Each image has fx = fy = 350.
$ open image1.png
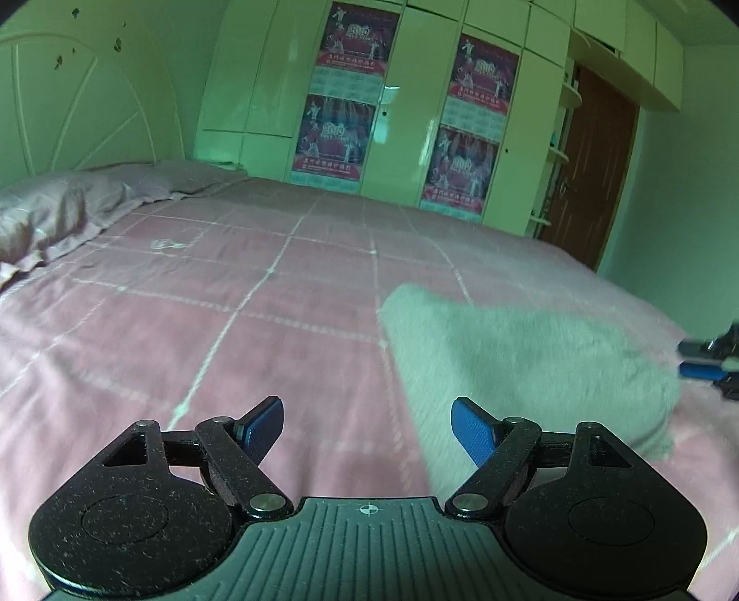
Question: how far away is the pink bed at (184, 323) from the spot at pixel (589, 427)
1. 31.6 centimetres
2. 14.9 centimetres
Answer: 1

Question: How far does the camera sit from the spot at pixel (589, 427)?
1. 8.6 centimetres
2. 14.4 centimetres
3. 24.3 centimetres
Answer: 1

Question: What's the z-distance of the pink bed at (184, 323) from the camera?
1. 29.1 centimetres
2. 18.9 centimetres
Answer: 1

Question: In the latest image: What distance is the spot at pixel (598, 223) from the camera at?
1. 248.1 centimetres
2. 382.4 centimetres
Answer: 1

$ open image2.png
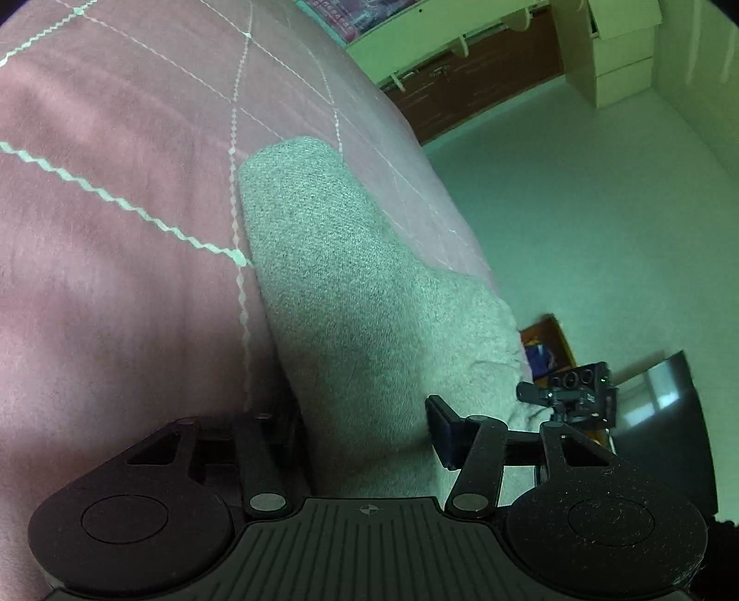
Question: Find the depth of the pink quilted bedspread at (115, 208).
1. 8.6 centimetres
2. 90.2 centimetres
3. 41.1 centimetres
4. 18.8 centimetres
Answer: 1

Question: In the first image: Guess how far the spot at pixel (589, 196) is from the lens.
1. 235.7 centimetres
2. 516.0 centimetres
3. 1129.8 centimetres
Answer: 1

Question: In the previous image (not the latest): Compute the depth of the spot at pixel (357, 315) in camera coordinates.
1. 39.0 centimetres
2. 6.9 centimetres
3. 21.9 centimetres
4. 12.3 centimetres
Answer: 1

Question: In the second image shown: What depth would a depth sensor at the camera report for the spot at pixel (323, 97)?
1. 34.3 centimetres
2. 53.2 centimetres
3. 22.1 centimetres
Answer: 1

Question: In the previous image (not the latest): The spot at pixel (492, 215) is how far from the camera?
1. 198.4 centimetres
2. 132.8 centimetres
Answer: 1

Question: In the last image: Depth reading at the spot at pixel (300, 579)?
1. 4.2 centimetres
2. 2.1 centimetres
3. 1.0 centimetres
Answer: 1

